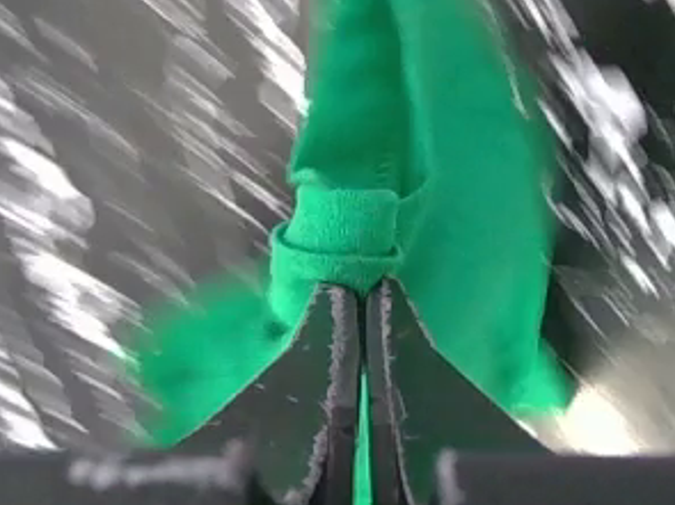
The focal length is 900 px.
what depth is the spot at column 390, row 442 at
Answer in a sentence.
The spot at column 390, row 442 lies at roughly 3.3 in from the camera.
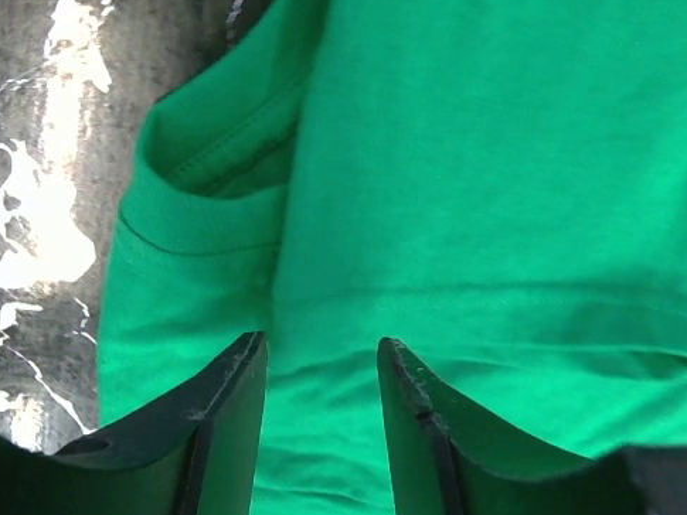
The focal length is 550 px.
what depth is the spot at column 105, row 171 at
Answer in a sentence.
The spot at column 105, row 171 lies at roughly 5.6 in from the camera.
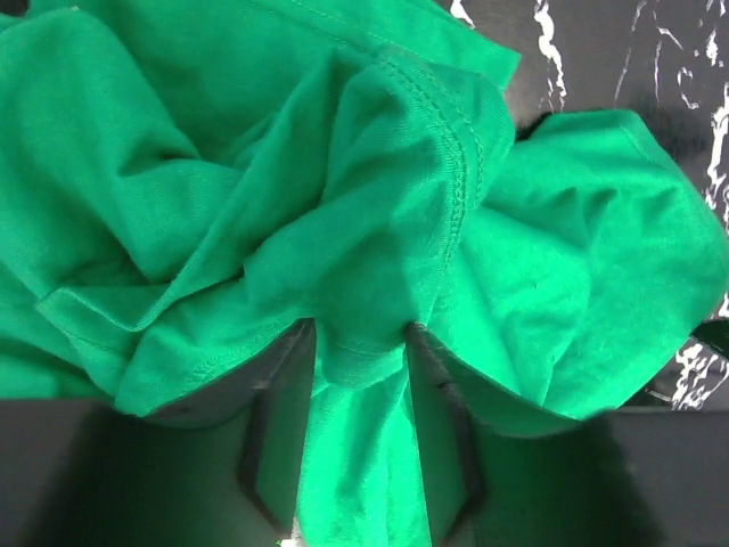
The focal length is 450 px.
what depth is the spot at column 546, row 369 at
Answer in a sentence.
The spot at column 546, row 369 lies at roughly 8.8 in from the camera.
